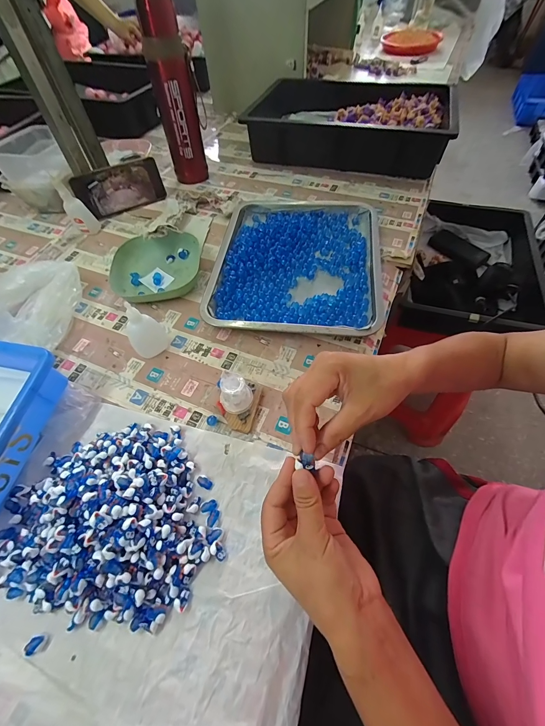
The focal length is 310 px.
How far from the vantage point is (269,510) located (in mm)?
266

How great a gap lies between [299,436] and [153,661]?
9.00 inches

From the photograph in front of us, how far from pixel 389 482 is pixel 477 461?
76.5 cm

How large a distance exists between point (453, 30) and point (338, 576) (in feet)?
6.545

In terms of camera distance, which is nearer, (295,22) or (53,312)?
(53,312)

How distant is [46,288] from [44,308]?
0.100 feet

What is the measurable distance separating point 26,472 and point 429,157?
33.83 inches

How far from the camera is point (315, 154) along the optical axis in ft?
2.209

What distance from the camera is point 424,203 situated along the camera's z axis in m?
0.600

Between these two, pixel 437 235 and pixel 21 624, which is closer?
pixel 21 624

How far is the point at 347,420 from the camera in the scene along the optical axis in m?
0.259

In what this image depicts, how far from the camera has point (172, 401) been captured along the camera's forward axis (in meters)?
0.393

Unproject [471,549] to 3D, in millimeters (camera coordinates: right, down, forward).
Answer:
(218, 204, 335)

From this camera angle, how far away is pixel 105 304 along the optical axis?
49.3cm

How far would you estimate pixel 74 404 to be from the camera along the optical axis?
0.378 metres

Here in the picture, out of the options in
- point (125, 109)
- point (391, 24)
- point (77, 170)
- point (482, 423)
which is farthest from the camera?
point (391, 24)

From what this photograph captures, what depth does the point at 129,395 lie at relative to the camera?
40.1 cm

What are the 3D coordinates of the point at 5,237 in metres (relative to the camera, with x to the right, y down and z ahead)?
(-0.527, -0.246, 0.599)

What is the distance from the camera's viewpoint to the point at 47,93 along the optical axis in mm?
484

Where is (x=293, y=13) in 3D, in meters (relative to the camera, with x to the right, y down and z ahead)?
(0.044, -0.760, 0.665)

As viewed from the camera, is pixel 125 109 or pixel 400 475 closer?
pixel 400 475

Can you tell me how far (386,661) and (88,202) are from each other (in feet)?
2.512

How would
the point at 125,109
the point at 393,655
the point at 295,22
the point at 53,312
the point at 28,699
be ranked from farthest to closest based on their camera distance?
1. the point at 125,109
2. the point at 295,22
3. the point at 53,312
4. the point at 28,699
5. the point at 393,655
